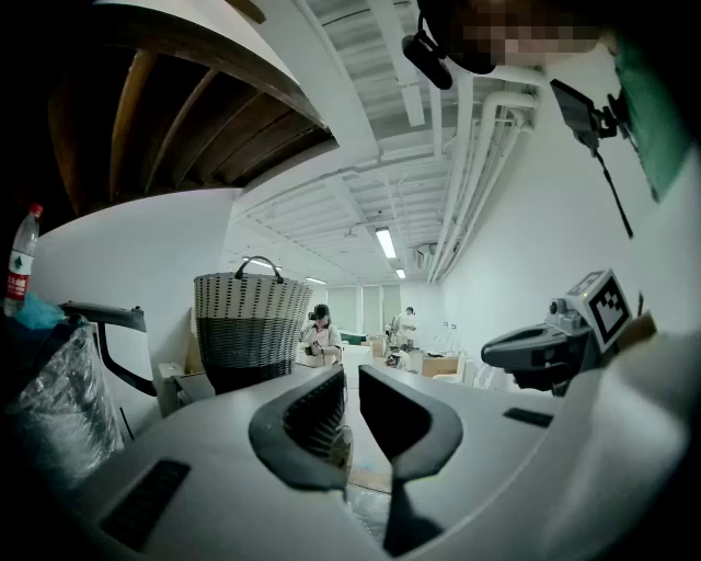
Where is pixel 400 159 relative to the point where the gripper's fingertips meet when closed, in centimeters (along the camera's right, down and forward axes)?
(40.3, -105.7, 102.6)

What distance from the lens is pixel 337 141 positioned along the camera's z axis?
1034 millimetres

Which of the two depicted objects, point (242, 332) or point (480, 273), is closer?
point (242, 332)

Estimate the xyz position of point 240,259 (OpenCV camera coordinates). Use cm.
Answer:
(-271.7, -57.0, 364.6)

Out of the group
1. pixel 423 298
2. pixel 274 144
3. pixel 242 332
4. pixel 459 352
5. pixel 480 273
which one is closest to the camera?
pixel 242 332

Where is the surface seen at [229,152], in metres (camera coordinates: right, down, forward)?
(-0.918, -0.988, 0.897)

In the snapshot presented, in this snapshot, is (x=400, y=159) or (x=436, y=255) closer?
(x=400, y=159)

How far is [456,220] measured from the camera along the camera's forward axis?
1870mm

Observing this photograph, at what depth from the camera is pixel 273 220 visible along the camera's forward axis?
2597mm

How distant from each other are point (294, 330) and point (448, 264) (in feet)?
13.464

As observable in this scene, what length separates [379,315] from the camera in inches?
190.46

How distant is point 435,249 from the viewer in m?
3.233

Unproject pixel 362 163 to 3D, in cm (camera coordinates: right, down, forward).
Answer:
(10.6, -104.0, 126.7)

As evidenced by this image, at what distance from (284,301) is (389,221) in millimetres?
2232

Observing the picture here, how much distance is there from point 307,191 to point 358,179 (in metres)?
0.668

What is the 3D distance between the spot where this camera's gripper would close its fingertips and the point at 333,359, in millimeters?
1855

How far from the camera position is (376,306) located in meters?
4.909

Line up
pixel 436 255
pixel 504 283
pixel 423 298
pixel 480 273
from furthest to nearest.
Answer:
pixel 423 298
pixel 436 255
pixel 480 273
pixel 504 283

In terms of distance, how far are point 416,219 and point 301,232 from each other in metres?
2.087

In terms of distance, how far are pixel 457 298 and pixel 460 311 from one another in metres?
0.385

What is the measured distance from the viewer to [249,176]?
1537 millimetres

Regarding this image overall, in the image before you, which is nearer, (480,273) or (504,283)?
(504,283)

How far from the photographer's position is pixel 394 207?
6.113ft

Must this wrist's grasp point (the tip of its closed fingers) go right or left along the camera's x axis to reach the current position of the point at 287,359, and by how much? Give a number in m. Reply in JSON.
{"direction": "left", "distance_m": 0.234}

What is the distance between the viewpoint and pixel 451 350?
10.039ft

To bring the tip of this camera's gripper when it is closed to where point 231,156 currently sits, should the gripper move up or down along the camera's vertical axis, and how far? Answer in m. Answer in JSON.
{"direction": "up", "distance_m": 1.037}

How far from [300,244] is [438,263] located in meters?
3.206
